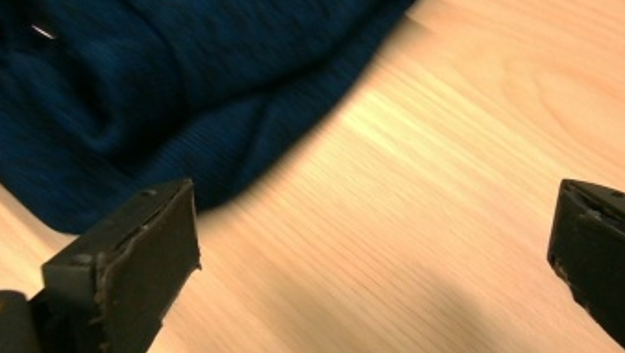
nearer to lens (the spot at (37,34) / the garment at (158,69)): The garment at (158,69)
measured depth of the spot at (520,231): 131 mm
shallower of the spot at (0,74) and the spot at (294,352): The spot at (294,352)
